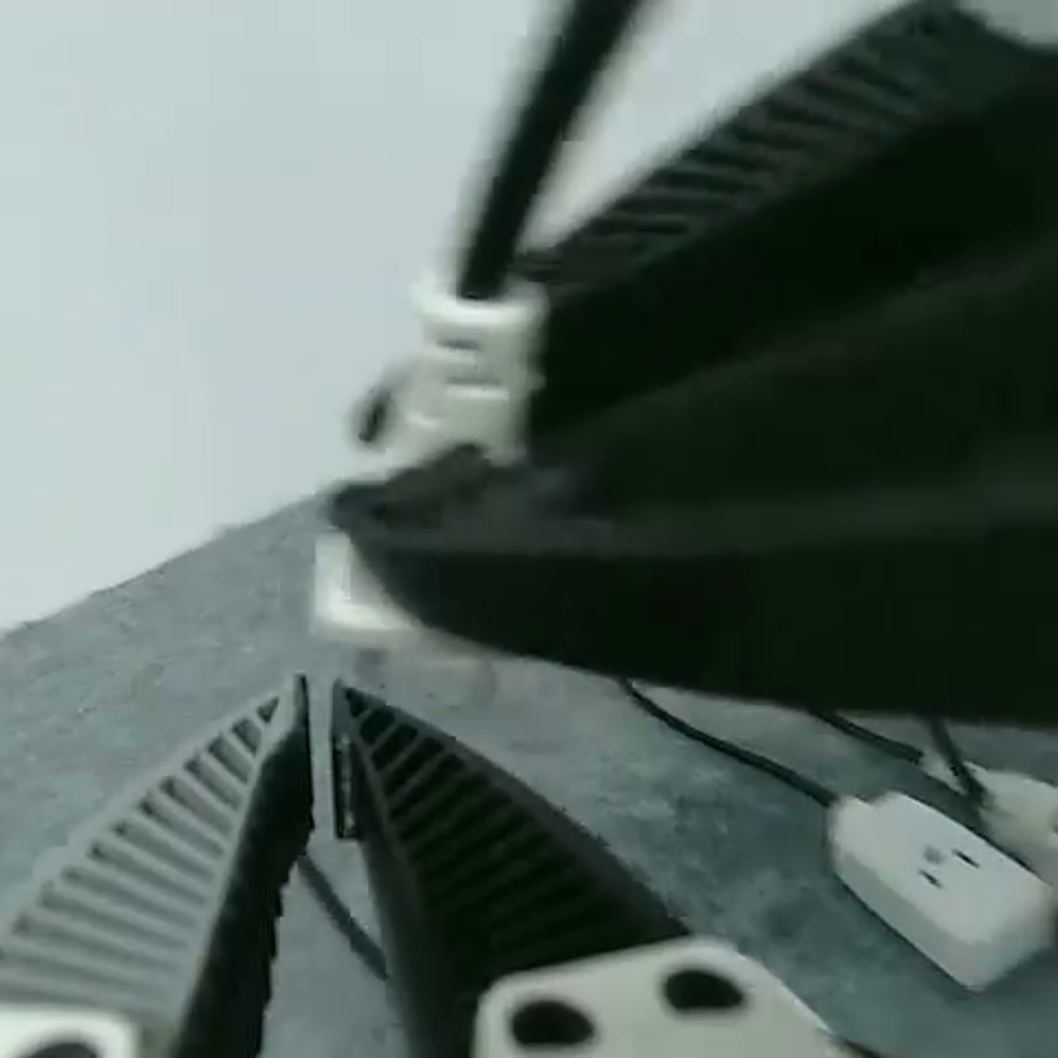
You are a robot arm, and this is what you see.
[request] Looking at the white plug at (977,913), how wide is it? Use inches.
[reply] 1.3
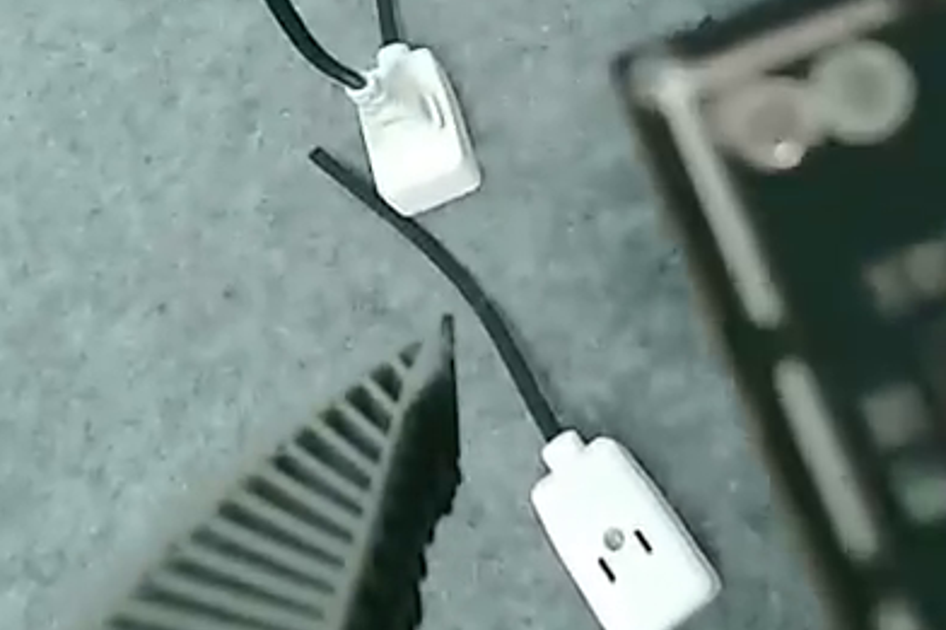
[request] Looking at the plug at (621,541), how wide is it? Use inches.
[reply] 1.2
